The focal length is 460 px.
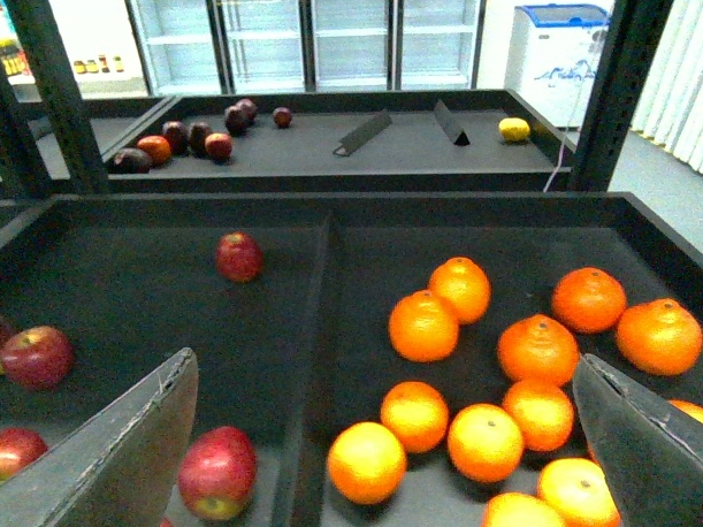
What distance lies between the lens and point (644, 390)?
0.084 metres

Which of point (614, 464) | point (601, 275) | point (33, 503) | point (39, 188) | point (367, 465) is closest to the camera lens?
point (33, 503)

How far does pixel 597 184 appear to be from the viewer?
0.969 meters

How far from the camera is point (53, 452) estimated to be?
2.63 inches

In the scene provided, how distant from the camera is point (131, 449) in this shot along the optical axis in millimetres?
72

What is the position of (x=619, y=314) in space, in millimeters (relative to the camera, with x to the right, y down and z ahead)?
(375, 72, 639)

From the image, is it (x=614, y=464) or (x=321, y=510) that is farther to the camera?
(x=321, y=510)

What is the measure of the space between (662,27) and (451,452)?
79.9 centimetres

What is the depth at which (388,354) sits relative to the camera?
650 millimetres

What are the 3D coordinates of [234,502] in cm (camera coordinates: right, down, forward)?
(-11.3, 22.9, 43.5)

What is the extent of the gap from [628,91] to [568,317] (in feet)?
1.623

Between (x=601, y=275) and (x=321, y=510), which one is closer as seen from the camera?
(x=321, y=510)

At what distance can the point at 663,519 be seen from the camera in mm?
76

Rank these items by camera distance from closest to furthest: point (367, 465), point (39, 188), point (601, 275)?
point (367, 465) → point (601, 275) → point (39, 188)

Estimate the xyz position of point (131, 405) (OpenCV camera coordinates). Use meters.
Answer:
(-0.037, 0.024, 0.077)

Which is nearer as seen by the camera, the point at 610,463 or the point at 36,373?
the point at 610,463

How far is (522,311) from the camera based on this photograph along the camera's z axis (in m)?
0.713

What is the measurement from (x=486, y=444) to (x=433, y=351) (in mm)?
158

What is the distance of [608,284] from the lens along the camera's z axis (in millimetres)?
650

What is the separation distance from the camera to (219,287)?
79.7 centimetres

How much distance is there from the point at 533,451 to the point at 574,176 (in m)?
0.684

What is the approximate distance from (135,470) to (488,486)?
48.3 cm

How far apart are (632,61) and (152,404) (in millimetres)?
997
